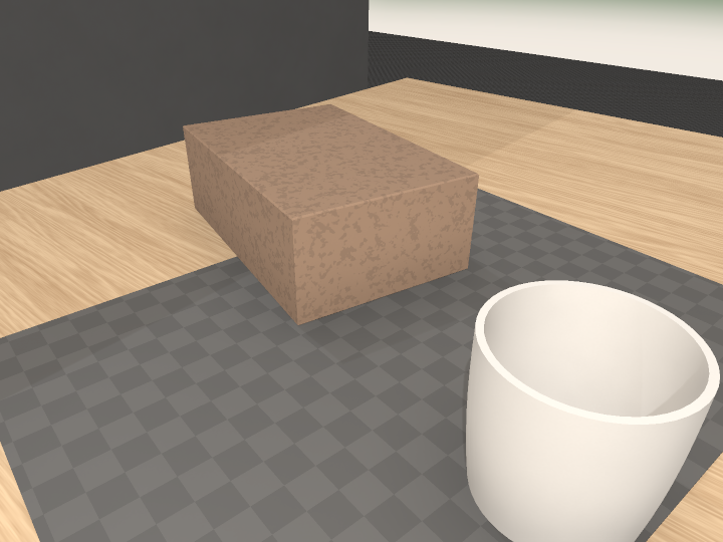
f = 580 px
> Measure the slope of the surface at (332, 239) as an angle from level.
90°
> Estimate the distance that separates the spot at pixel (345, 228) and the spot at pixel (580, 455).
6.2 inches
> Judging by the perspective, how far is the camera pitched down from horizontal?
31°
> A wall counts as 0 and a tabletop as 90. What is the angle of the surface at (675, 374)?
1°
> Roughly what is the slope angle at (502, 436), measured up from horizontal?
88°
